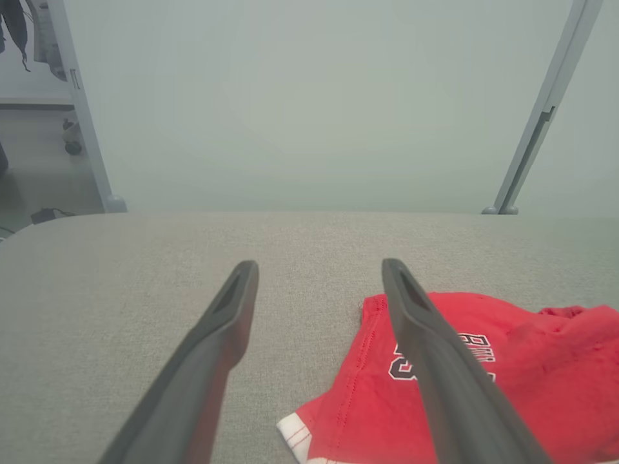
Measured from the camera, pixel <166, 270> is 32.7 cm away.
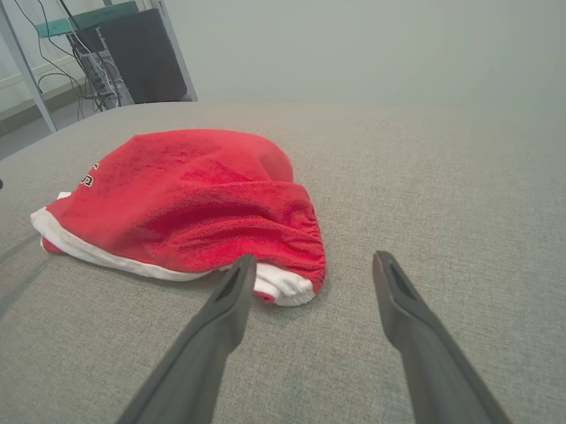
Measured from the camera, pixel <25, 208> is 33.2 cm away.
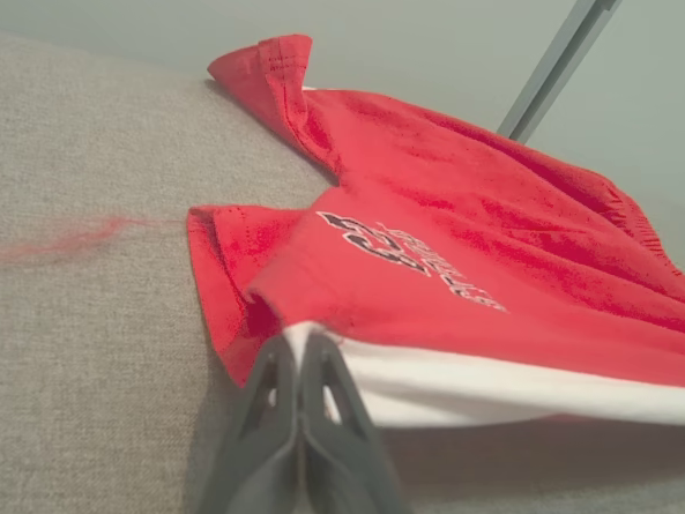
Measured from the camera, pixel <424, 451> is 18.1 cm away.
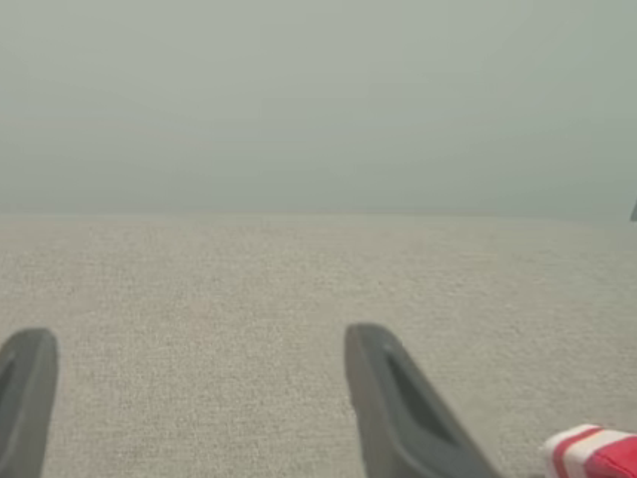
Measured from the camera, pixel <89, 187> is 79.2 cm away.
